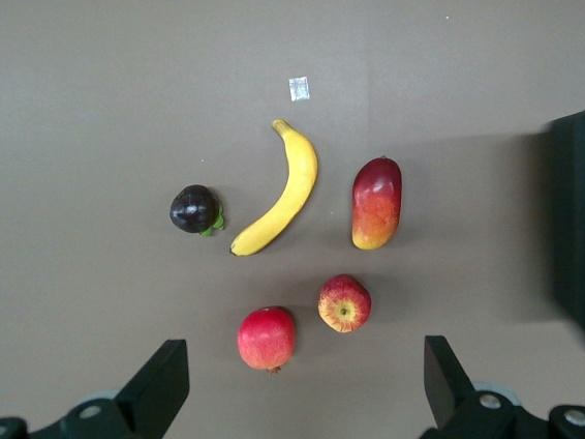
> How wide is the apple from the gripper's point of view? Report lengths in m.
It measures about 0.070 m.
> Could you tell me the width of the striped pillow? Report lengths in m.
I don't see any striped pillow in this image.
